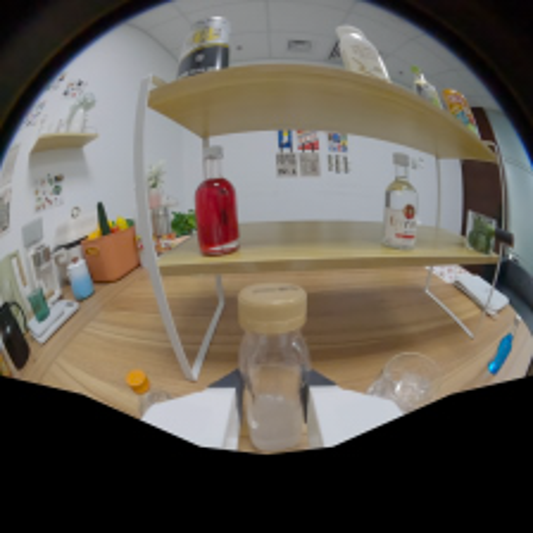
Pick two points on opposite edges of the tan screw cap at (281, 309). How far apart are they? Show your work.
Actual span ≈ 2.9 cm
Opposite edges: (239, 309), (305, 309)
Span in pixels = 305 − 239 = 66 px
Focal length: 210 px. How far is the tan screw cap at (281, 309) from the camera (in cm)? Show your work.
Depth = focal length × actual span ÷ span in pixels = 210 × 2.9 ÷ 66 = 9.2 cm
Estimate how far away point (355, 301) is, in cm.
39.3
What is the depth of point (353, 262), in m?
0.162
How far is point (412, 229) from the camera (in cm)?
16.4
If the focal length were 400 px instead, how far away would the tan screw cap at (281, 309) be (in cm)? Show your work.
Depth = focal length × actual span ÷ span in pixels = 400 × 2.9 ÷ 66 = 17.6 cm
